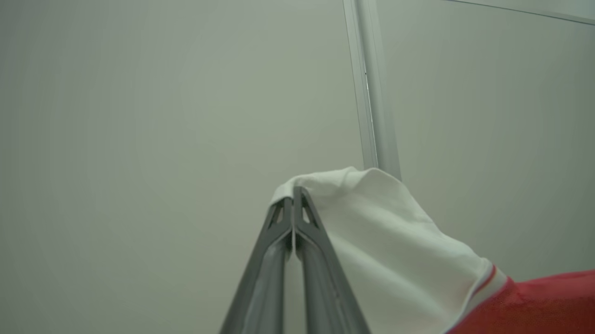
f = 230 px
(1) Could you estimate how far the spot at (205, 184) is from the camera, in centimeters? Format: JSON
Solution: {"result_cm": 34.8}
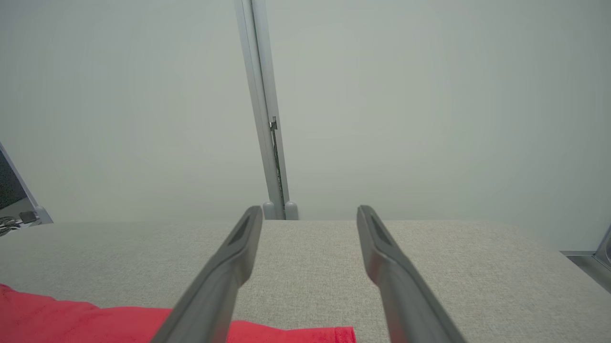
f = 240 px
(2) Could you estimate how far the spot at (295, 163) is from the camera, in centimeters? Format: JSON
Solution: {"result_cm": 66.7}
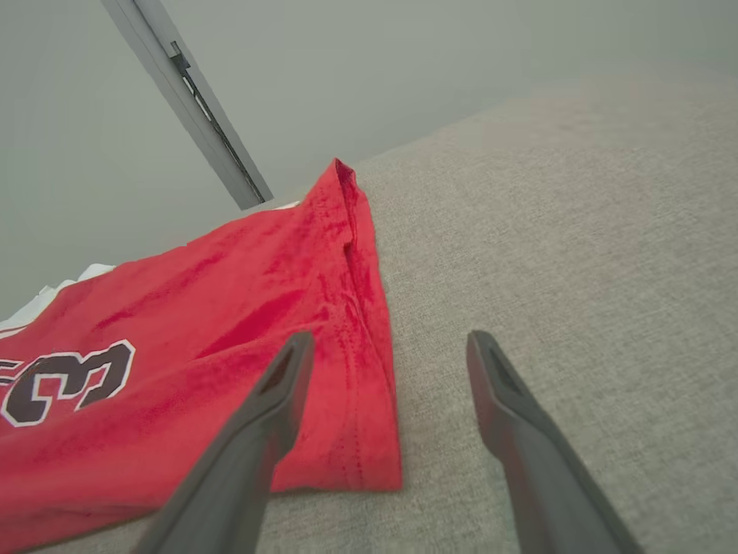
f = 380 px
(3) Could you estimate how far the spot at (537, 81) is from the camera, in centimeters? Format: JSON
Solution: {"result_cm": 61.9}
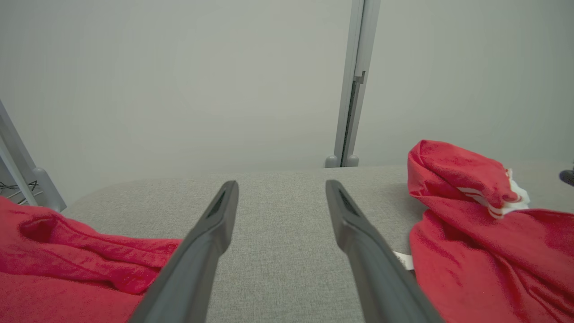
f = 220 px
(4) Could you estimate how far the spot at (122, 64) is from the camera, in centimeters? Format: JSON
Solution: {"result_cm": 53.6}
